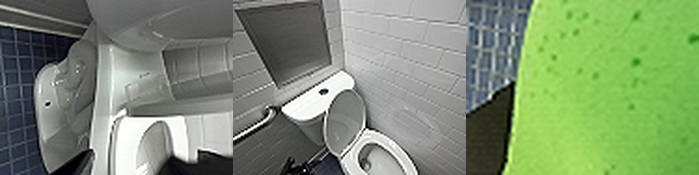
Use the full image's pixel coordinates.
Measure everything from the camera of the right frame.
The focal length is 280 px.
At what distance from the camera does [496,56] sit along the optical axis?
2.458ft

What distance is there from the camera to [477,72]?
2.589ft

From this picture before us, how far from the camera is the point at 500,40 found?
2.423 feet

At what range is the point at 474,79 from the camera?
79.7 centimetres

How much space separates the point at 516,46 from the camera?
71.0cm

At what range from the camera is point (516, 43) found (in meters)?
0.710

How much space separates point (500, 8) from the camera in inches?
28.85

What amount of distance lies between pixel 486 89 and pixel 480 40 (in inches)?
5.17

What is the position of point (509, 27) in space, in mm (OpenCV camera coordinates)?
(-182, -148, 721)

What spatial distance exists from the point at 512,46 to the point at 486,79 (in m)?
0.129

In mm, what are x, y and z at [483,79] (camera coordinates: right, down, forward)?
(-272, -21, 779)

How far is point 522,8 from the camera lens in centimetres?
69.6

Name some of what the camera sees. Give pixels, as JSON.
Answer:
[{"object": "bright green sponge", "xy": [671, 108]}]
